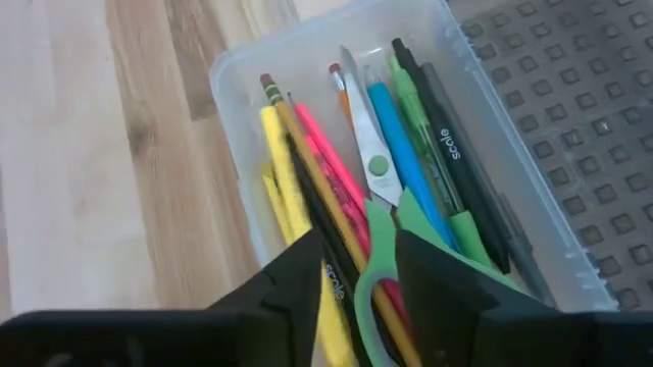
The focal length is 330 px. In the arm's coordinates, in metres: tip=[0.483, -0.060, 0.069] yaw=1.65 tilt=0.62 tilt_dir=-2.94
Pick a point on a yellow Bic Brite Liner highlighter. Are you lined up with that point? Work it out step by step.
Yellow Bic Brite Liner highlighter: at (332, 322)
Spot straight below the gripper: (358, 252)
Offset right in the image ≈ -0.014 m
Offset up in the image ≈ -0.034 m
Image right, in the arm's axes = (cos(yaw), sin(yaw)) = (cos(1.65), sin(1.65)) = (-0.079, 0.997)
Image up, in the arm's axes = (-sin(yaw), cos(yaw)) = (-0.997, -0.079)
Move = offset right × image right + offset up × image up = -0.014 × (-0.079, 0.997) + (-0.034) × (-0.997, -0.079) = (0.035, -0.011) m
New position = tip + move = (0.483, -0.060) + (0.035, -0.011) = (0.518, -0.071) m
Distance to move = √(0.035² + (-0.011)²) = 0.037 m
Lined up (within 0.02 m)? 0.037 ≥ 0.02, so no
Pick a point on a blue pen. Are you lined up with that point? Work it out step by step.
Blue pen: at (402, 151)
Spot straight below the gripper: (358, 252)
Offset right in the image ≈ 0.025 m
Offset up in the image ≈ 0.053 m
Image right, in the arm's axes = (cos(yaw), sin(yaw)) = (cos(1.65), sin(1.65)) = (-0.079, 0.997)
Image up, in the arm's axes = (-sin(yaw), cos(yaw)) = (-0.997, -0.079)
Move = offset right × image right + offset up × image up = 0.025 × (-0.079, 0.997) + 0.053 × (-0.997, -0.079) = (-0.055, 0.021) m
New position = tip + move = (0.483, -0.060) + (-0.055, 0.021) = (0.428, -0.039) m
Distance to move = √((-0.055)² + 0.021²) = 0.059 m
Lined up (within 0.02 m)? 0.059 ≥ 0.02, so no
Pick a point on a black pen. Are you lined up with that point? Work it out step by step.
Black pen: at (493, 229)
Spot straight below the gripper: (358, 252)
Offset right in the image ≈ 0.069 m
Offset up in the image ≈ 0.011 m
Image right, in the arm's axes = (cos(yaw), sin(yaw)) = (cos(1.65), sin(1.65)) = (-0.079, 0.997)
Image up, in the arm's axes = (-sin(yaw), cos(yaw)) = (-0.997, -0.079)
Move = offset right × image right + offset up × image up = 0.069 × (-0.079, 0.997) + 0.011 × (-0.997, -0.079) = (-0.016, 0.068) m
New position = tip + move = (0.483, -0.060) + (-0.016, 0.068) = (0.467, 0.008) m
Distance to move = √((-0.016)² + 0.068²) = 0.070 m
Lined up (within 0.02 m)? 0.070 ≥ 0.02, so no
